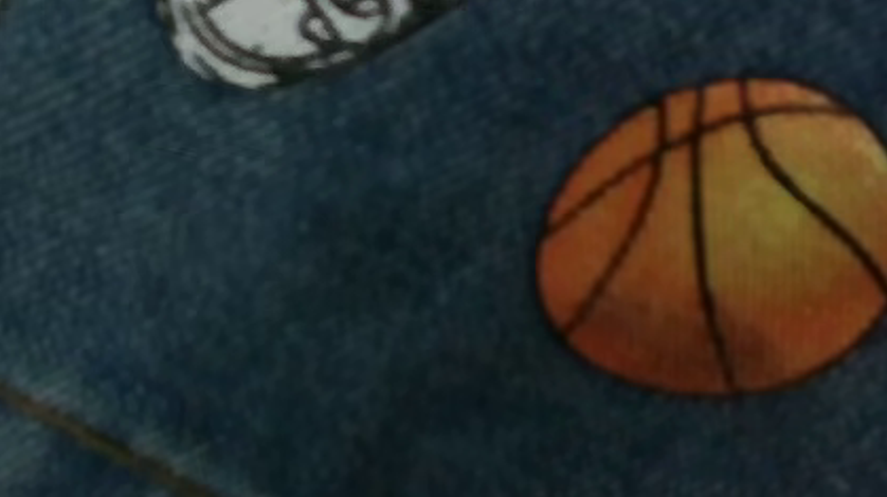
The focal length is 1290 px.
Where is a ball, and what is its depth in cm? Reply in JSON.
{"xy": [722, 250], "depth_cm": 12.2}
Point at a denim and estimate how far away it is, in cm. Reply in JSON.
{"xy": [191, 341], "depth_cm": 12.8}
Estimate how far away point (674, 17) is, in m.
0.116
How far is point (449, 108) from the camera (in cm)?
12.1
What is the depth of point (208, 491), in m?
0.132
